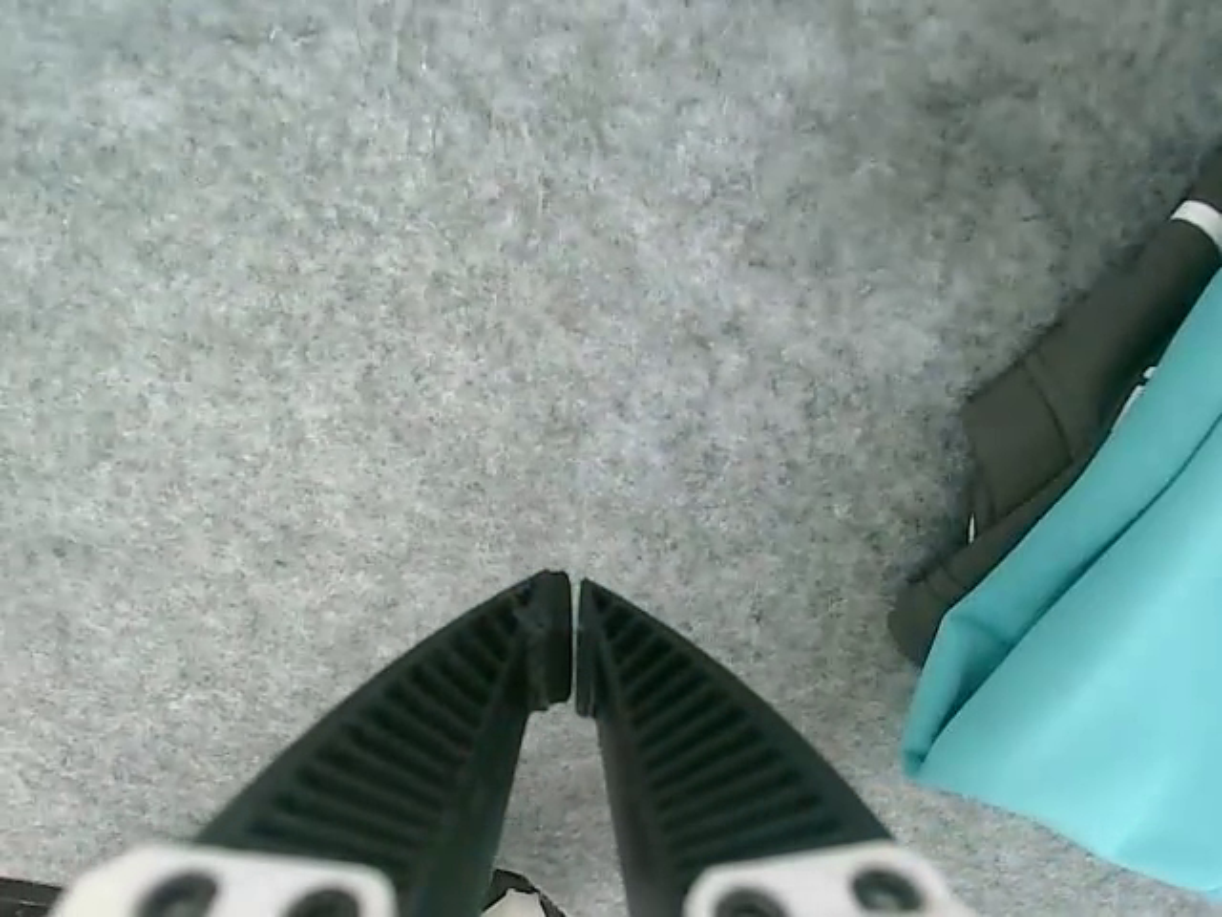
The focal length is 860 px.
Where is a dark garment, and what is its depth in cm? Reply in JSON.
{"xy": [1041, 419], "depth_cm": 19.6}
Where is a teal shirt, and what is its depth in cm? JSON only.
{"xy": [1066, 705], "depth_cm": 19.2}
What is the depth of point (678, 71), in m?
0.185
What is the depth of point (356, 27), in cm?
18.2
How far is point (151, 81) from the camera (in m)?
0.187
